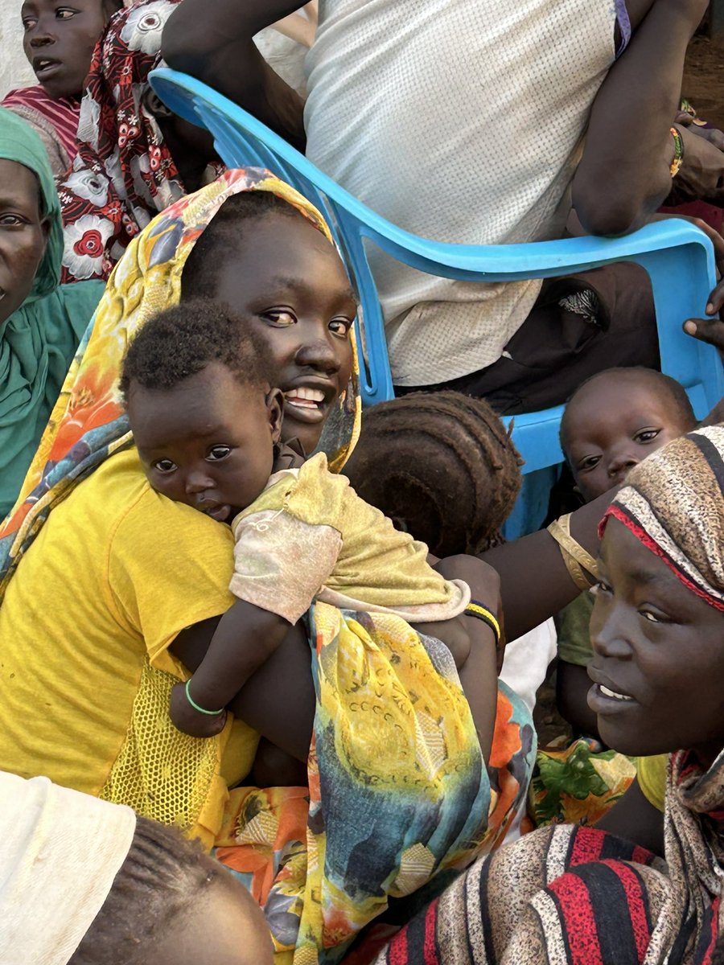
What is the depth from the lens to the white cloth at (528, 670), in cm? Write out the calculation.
Edges: (552, 618), (519, 696)
Actual size across the view: about 20.2 cm
Apparent size = sqrt((552 - 519)^2 + (696 - 618)^2) = 85 px
Focal length: about 1150 px
Distance from the camera = focal length * actual size / apparent size = 1150 * 20.2 / 85 = 273.3 cm
